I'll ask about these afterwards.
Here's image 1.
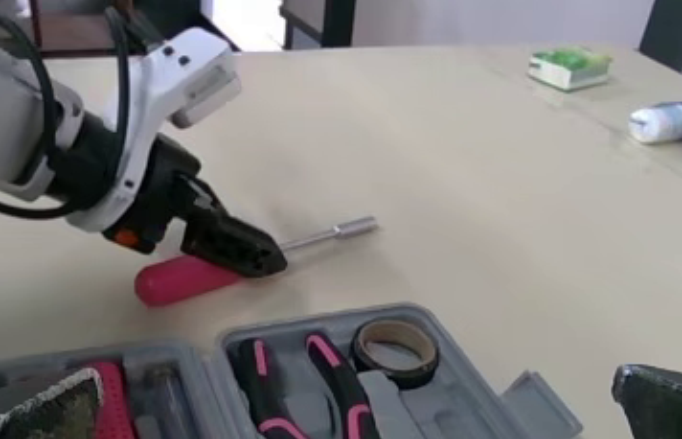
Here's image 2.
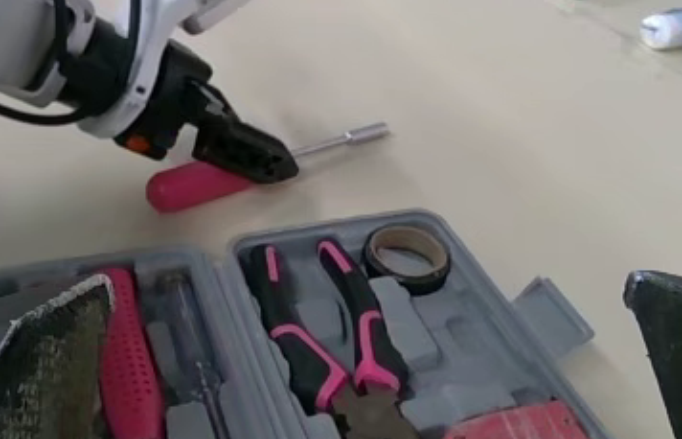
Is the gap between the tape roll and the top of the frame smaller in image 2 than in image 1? yes
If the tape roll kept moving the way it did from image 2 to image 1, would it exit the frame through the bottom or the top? the bottom
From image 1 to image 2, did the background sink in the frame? no
